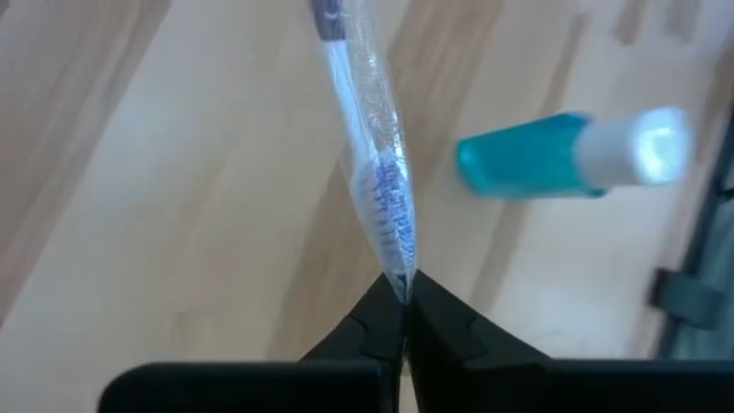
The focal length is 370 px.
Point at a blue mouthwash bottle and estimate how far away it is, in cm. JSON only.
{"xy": [564, 155], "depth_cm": 12.6}
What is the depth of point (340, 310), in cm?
17.0
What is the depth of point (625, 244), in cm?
22.5
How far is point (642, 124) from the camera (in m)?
0.105
